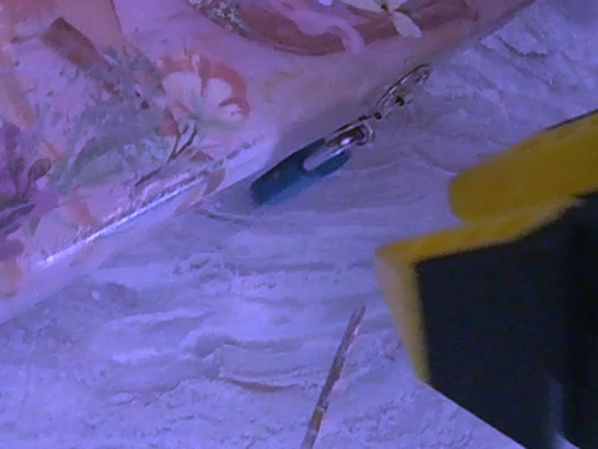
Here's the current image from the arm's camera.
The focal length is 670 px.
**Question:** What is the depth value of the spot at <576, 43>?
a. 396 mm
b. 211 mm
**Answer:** a

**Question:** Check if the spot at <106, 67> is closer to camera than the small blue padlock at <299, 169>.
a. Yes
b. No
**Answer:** a

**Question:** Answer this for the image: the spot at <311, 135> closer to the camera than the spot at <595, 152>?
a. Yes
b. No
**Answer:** a

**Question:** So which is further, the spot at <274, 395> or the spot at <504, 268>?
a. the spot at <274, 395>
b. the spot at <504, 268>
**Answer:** a

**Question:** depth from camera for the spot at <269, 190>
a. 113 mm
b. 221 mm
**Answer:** b

